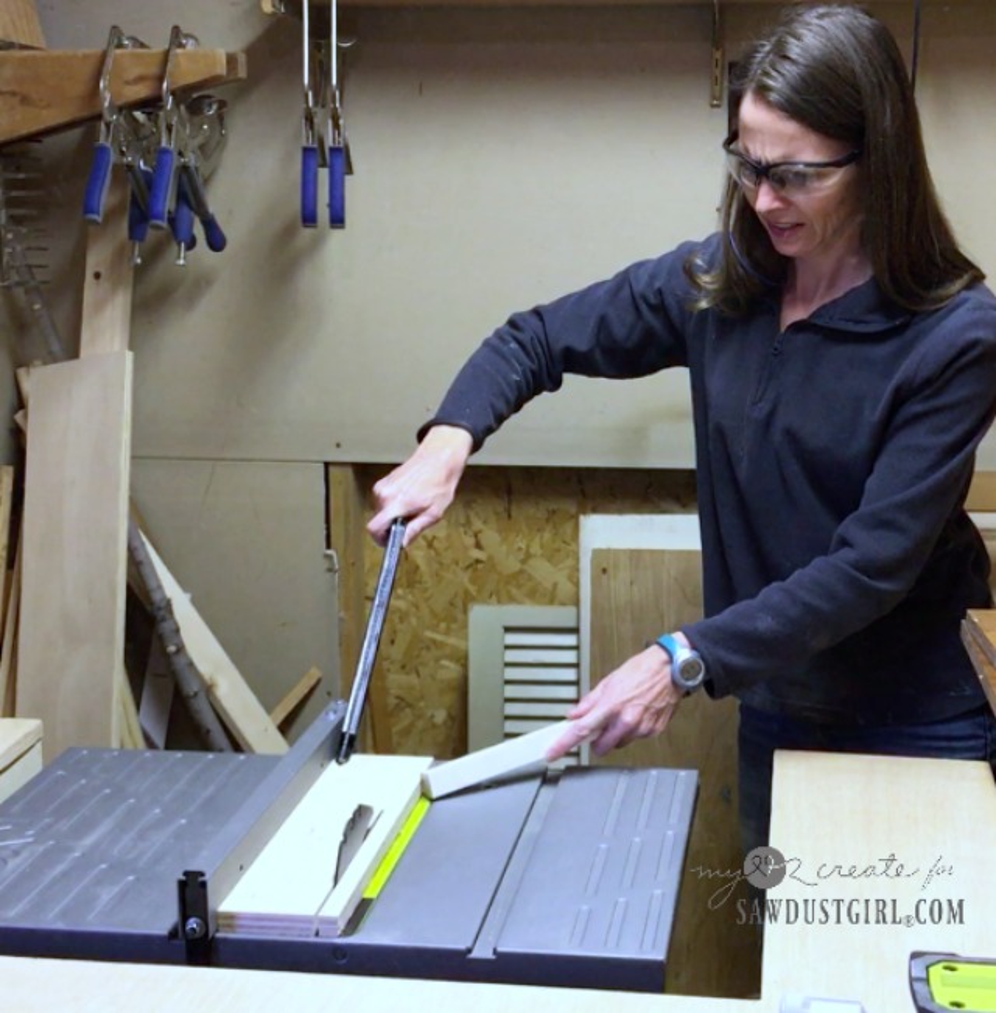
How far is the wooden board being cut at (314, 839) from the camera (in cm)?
113.8
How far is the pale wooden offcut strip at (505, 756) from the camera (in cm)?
129.4
